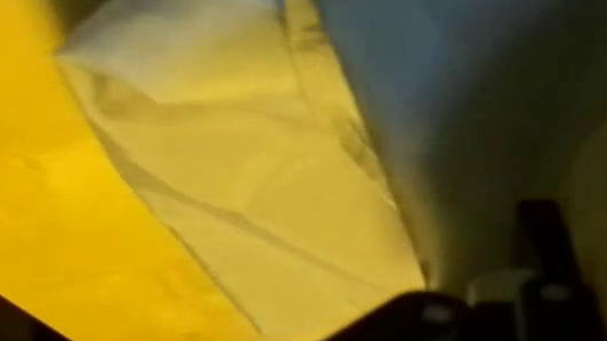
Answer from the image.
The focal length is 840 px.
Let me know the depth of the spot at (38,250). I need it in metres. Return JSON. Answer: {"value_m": 0.339}
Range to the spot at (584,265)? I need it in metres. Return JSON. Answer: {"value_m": 0.133}
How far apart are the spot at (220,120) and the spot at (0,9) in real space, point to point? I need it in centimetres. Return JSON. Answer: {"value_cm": 6.4}
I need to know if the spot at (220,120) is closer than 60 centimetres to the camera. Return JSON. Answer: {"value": true}
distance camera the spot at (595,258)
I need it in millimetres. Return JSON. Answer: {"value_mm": 130}
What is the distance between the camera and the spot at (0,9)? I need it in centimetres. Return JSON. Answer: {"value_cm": 23.2}
